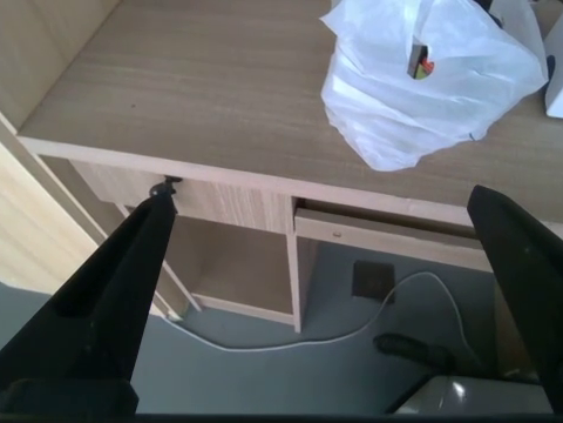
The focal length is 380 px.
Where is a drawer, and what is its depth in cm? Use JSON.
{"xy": [245, 207], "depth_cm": 48.5}
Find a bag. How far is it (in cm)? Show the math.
Position in the image: (402, 116)
Opposite edges: (324, 85), (542, 85)
Apparent span = 542 - 324 = 218 px
Physical span ≈ 19.3 cm
Depth = focal length × physical span / apparent span = 380 × 19.3 / 218 = 33.6 cm
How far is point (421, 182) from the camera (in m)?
0.384
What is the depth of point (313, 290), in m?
1.057
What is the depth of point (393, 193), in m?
0.379
